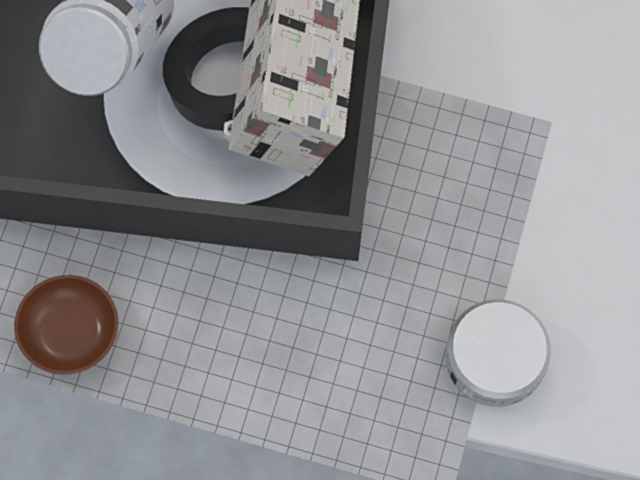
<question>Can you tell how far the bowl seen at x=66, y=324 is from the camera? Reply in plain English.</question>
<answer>Depth: 1.52 m.</answer>
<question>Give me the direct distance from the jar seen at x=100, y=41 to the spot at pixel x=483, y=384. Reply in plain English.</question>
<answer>I get 0.41 m.</answer>
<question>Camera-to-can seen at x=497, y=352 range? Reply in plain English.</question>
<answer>It's roughly 1.49 m from the lens.</answer>
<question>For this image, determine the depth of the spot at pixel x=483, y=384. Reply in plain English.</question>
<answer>Maybe 1.48 m.</answer>
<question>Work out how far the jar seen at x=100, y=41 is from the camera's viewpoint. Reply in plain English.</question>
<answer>1.43 m or so.</answer>
